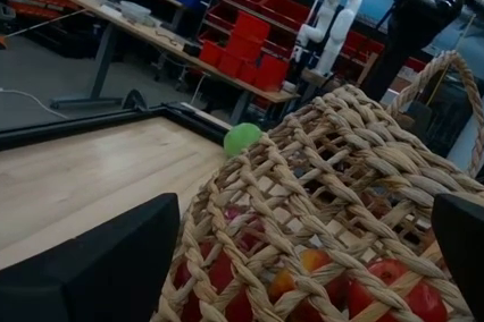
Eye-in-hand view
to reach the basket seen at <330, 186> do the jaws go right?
yep

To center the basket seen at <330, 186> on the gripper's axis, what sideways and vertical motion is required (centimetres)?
The gripper should go 1.4 cm to the right and 2.3 cm down.

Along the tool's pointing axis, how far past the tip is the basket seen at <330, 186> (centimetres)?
6.6 cm more.

